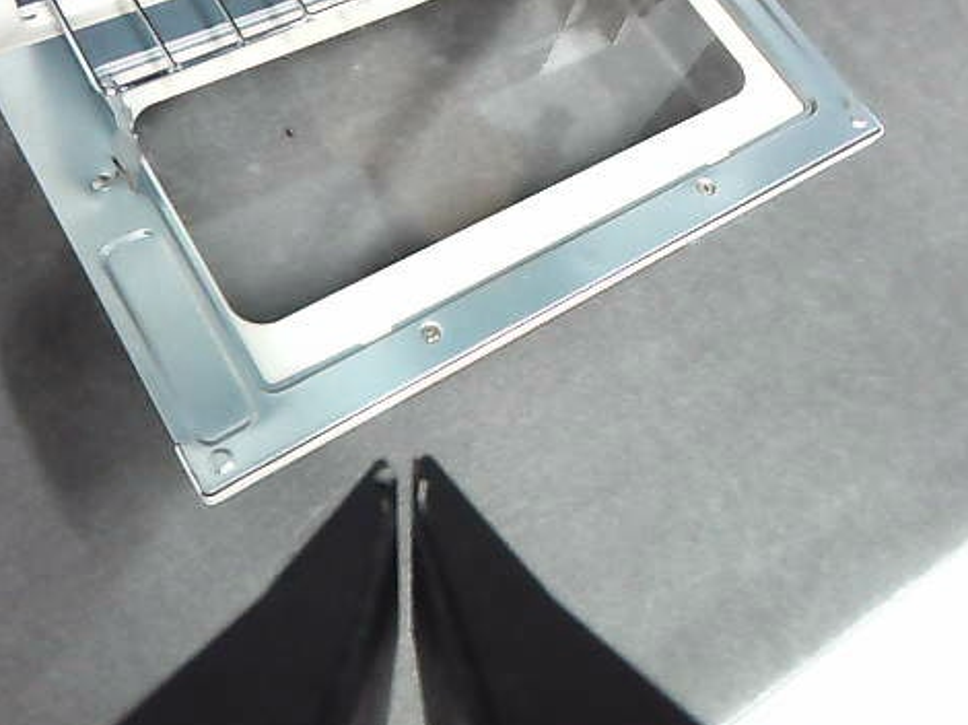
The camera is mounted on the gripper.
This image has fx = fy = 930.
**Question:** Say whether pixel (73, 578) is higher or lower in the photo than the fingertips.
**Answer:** lower

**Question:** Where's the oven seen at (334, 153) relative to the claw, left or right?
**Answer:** left

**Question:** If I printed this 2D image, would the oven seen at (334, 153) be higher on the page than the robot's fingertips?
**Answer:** yes

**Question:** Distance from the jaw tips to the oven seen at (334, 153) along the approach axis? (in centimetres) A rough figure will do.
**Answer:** 24

